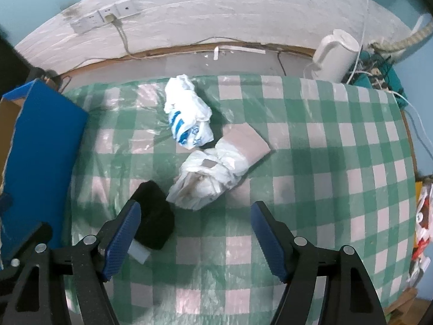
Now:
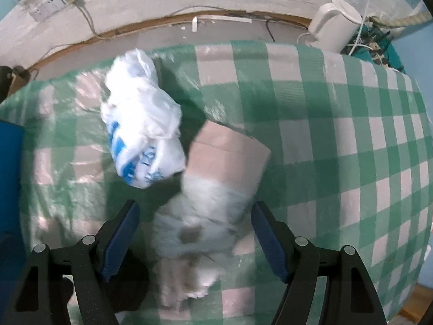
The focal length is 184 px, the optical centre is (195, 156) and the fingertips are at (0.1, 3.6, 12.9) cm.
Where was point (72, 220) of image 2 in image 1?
[123, 179]
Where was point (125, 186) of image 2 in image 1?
[170, 156]
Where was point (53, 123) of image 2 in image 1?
[116, 113]
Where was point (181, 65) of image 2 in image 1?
[209, 87]
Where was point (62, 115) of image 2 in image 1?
[124, 109]
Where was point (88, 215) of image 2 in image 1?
[137, 175]
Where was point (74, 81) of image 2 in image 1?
[136, 88]
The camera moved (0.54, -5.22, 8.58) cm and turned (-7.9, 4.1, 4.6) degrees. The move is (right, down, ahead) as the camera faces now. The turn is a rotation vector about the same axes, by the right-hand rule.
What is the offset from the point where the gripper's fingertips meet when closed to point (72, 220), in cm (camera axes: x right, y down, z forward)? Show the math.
Match in image 1: (123, 179)
Lens distortion: too large to triangulate
Depth by eye ≈ 13.5 cm
Right of the camera ≈ -11.3 cm
Down from the camera ≈ 5.9 cm
Offset = (right, down, depth) − fingertips = (-11.3, 5.9, 13.5) − (0.1, 3.6, 12.9) = (-11.4, 2.3, 0.6) cm
Between the fingers? no
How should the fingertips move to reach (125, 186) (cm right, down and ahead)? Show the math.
Match in image 1: (170, 156)
Lens distortion: small
Corrected for the turn = (170, 156) rotated by (7.9, -4.1, -4.6) degrees = (155, 133)
Shift in y = 133 − 186 = -53 px
Pixels from centre = 133 − 156 = -23 px
Depth = (focal length × move down − pixels from centre × move ahead) / shift = (184 × (-5.22) − (-23) × 8.58) / (-53) = (-960.48 − (-197.34)) / (-53) = -763.14 / (-53) = 14.4 cm
Right of the camera ≈ -5.8 cm
Down from the camera ≈ 2.5 cm
Offset = (right, down, depth) − fingertips = (-5.8, 2.5, 14.4) − (0.1, 3.6, 12.9) = (-5.9, -1.1, 1.5) cm
Between the fingers? no
